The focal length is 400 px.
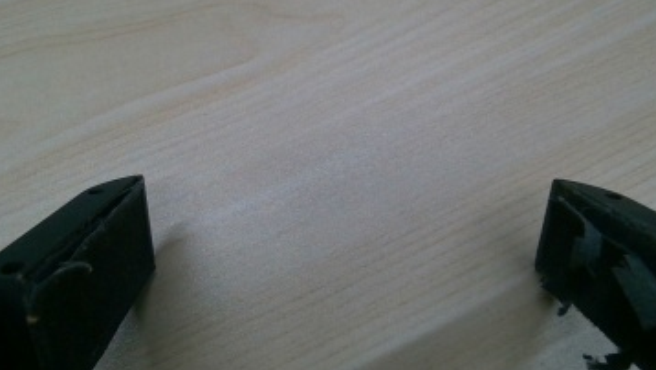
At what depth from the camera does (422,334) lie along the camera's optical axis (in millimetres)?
94

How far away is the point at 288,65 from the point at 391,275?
0.234 ft

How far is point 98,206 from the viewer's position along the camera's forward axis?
0.229 feet

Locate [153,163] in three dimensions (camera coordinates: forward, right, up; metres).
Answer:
(0.109, -0.049, 0.006)

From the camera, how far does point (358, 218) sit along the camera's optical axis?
105 mm

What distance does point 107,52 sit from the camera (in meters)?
0.125

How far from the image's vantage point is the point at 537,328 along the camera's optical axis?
9.5 cm

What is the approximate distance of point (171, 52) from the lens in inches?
4.95

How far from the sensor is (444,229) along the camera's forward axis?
105 millimetres

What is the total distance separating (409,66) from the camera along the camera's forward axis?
126 mm

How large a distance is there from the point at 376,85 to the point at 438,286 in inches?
2.43

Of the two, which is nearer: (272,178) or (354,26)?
(272,178)

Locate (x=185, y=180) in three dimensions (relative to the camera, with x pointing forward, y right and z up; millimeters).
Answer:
(108, -39, 1)

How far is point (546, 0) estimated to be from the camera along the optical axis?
14.0 cm

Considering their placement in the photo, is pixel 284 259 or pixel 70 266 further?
pixel 284 259

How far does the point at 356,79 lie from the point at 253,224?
0.181 ft

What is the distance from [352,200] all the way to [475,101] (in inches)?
1.98

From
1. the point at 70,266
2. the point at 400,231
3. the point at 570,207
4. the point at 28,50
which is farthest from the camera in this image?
the point at 28,50

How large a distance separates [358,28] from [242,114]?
0.050 metres

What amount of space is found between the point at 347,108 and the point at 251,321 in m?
0.065

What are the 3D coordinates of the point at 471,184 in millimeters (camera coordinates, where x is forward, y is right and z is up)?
(110, 39, 0)

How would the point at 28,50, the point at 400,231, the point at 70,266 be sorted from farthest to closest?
the point at 28,50 > the point at 400,231 > the point at 70,266

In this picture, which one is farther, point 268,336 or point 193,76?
point 193,76
